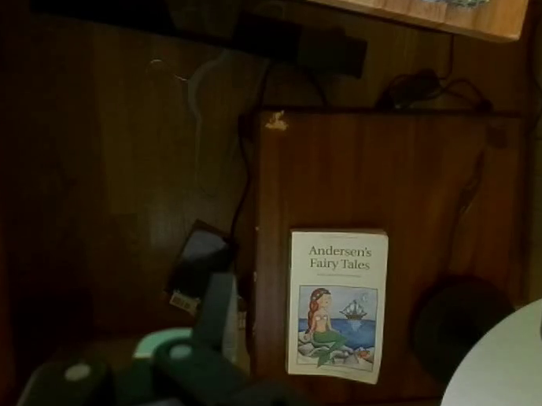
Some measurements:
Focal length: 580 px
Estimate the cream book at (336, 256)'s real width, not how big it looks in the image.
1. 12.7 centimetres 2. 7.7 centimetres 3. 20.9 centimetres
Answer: 1. 12.7 centimetres
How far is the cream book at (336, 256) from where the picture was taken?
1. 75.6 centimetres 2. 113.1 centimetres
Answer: 1. 75.6 centimetres
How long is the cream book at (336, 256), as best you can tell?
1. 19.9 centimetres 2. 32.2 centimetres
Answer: 1. 19.9 centimetres
